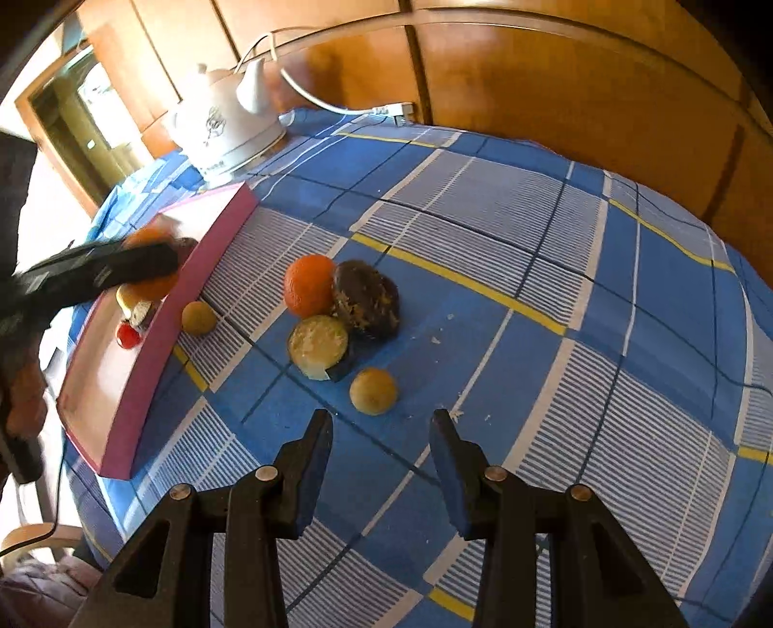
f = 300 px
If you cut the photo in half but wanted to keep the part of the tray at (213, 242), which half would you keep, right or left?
Left.

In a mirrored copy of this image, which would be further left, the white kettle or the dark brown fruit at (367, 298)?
The dark brown fruit.

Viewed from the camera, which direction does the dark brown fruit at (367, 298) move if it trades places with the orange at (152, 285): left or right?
Left.

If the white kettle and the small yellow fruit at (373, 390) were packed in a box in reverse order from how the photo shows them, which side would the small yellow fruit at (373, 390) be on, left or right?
Left.

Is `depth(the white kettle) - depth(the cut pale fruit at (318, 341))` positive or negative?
Positive.

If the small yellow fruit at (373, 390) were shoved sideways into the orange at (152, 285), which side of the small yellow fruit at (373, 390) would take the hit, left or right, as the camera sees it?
Left.

